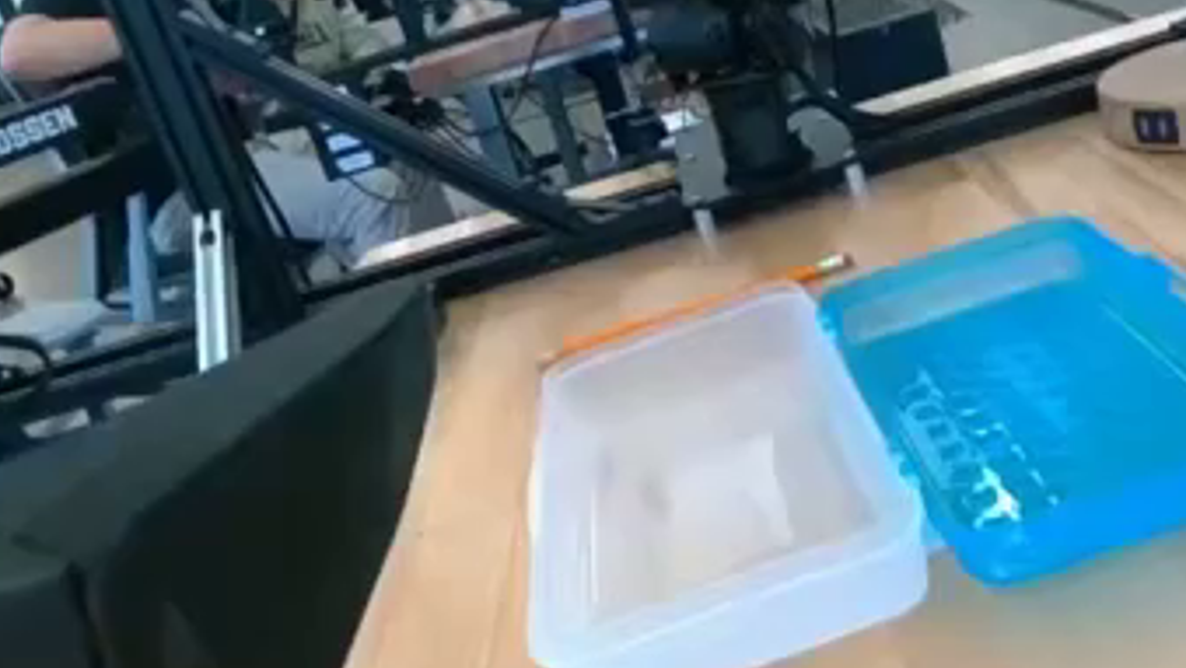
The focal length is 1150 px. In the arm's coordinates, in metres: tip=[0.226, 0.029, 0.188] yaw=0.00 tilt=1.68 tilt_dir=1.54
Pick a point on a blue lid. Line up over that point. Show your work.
Blue lid: pixel (1037, 347)
Where the gripper would land: below the image
Gap right in the image: about 0.071 m
Gap up in the image: about 0.348 m
Image right, in the arm's axes = (cos(yaw), sin(yaw)) = (cos(0.00), sin(0.00)) = (1.000, 0.000)
Image up, in the arm's axes = (-sin(yaw), cos(yaw)) = (0.000, 1.000)
Move = gap right * image right + gap up * image up = 0.071 * (1.000, 0.000) + 0.348 * (0.000, 1.000) = (0.071, 0.348) m
Target = tip + move = (0.226, 0.029) + (0.071, 0.348) = (0.297, 0.377) m
Length of the move = sqrt(0.071^2 + 0.348^2) = 0.355 m
Lined up before the move (within 0.02 m)? 0.355 >= 0.02, so no
